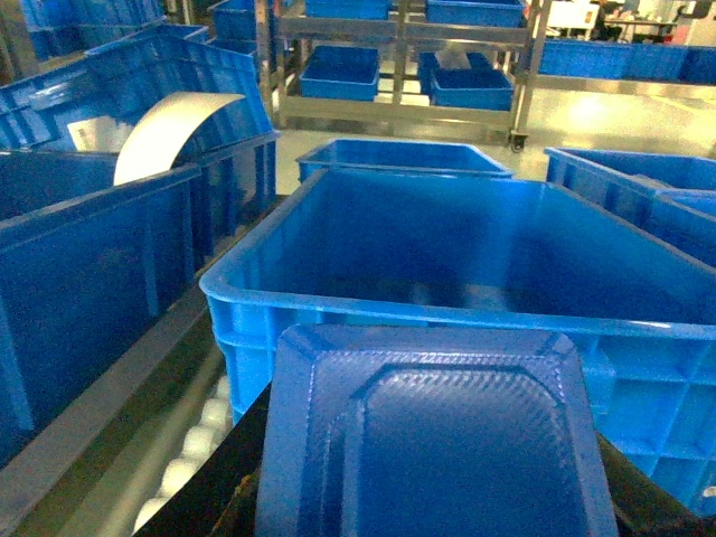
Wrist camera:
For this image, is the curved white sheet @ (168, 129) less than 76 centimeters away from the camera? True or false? true
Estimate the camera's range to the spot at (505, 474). 6.0 centimeters
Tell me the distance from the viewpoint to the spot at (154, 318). 52.1 centimeters
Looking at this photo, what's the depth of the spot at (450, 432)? 6.2 centimeters
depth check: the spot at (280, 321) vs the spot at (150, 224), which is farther the spot at (150, 224)
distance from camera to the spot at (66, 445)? 32.0 centimeters
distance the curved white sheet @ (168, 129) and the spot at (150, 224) 14.4 centimeters
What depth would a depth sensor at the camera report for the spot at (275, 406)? 6.3 centimeters
